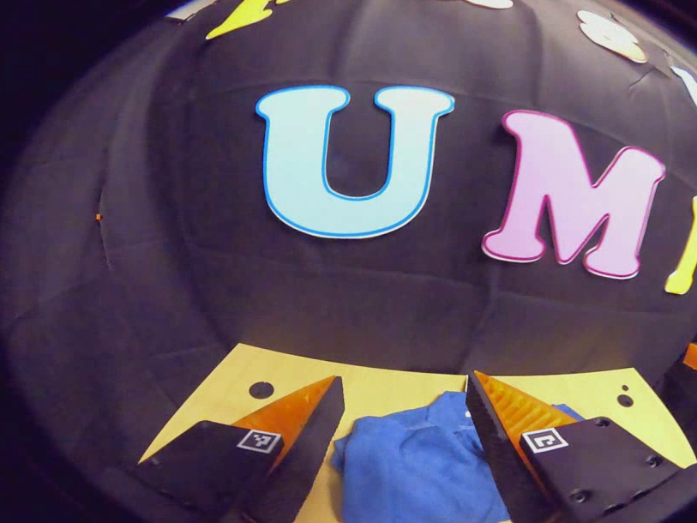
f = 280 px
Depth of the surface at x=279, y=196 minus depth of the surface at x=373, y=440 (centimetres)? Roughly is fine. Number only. 18
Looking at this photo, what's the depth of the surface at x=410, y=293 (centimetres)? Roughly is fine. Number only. 53
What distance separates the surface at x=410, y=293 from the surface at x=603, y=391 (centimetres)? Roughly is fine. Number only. 55
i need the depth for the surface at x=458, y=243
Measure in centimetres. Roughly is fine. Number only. 46
